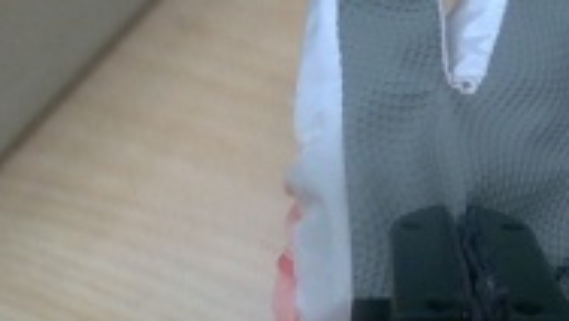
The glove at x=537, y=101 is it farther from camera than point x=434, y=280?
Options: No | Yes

Yes

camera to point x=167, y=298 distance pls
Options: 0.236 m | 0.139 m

0.236 m

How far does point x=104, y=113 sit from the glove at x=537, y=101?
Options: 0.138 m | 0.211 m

0.211 m

